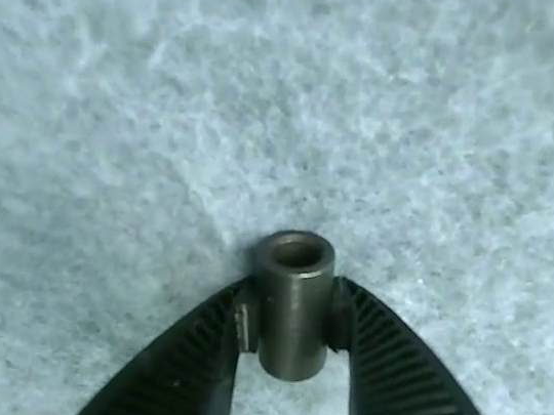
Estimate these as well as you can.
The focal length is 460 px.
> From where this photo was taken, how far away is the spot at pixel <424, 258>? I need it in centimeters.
11
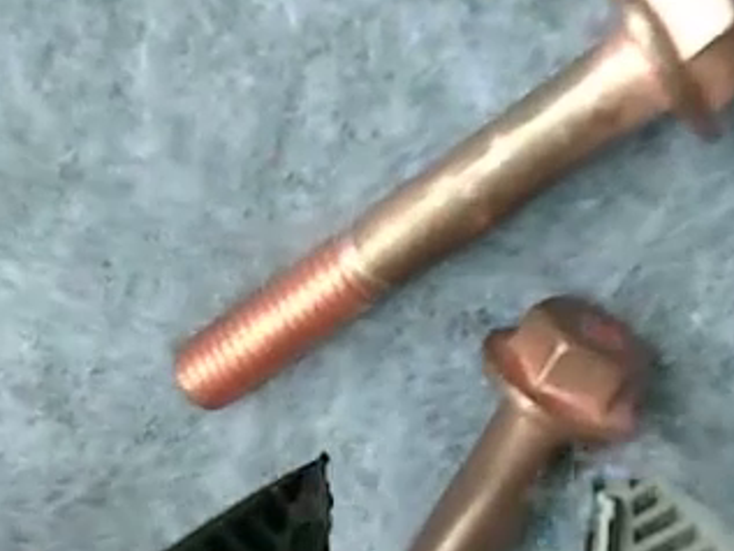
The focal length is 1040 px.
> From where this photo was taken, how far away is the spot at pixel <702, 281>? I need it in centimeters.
12
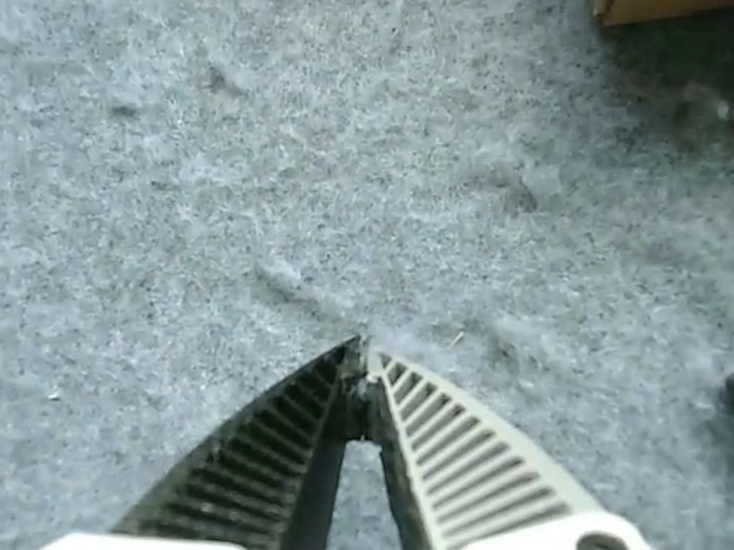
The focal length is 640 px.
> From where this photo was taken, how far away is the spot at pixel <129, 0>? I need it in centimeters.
18
